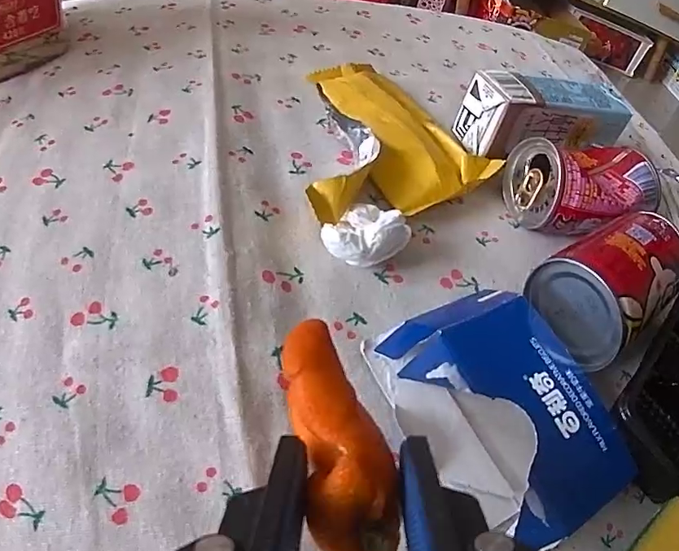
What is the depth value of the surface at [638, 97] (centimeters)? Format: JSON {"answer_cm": 127.3}
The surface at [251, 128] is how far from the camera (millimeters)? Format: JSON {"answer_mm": 255}
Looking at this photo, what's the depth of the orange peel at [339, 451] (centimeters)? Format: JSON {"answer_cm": 10.0}
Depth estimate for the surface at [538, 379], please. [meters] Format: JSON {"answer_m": 0.174}
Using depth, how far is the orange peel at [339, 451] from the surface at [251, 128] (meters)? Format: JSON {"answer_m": 0.199}
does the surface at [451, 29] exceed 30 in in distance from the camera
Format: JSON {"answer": false}
